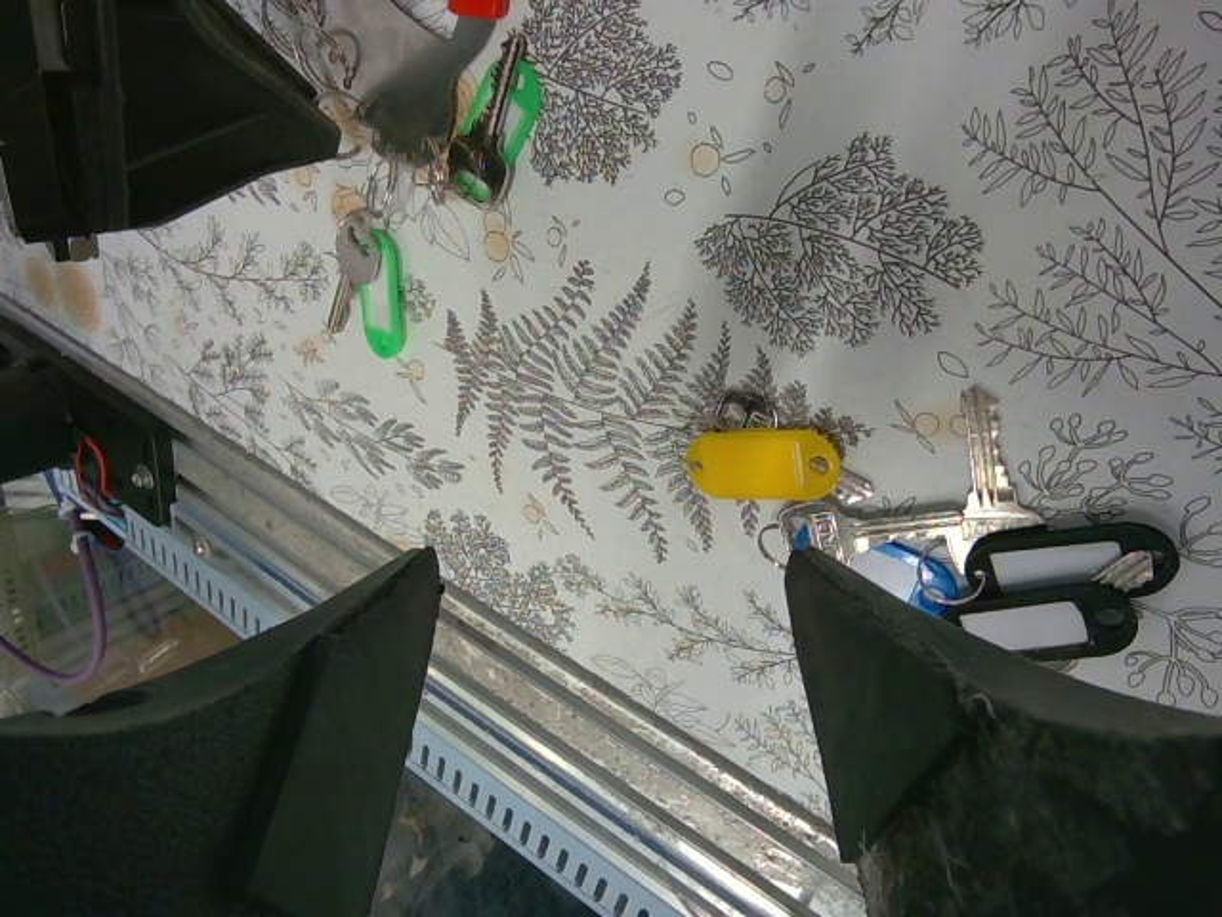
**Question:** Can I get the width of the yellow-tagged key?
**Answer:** 0.022 meters.

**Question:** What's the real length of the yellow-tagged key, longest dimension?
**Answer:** 0.047 meters.

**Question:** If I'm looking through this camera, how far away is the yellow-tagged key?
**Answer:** 0.230 meters.

